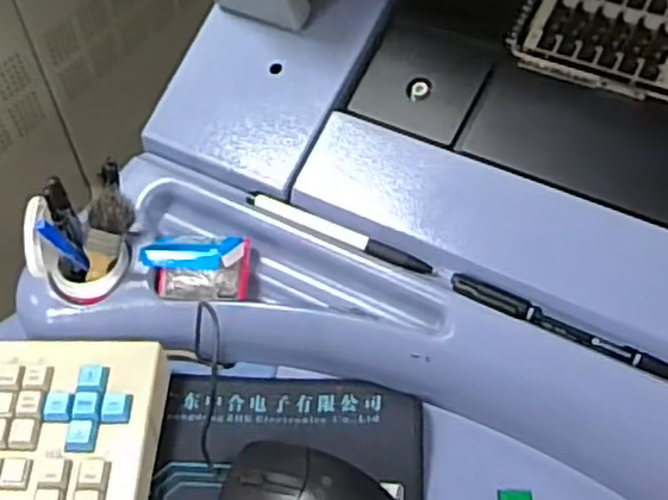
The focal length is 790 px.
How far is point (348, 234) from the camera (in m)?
0.514
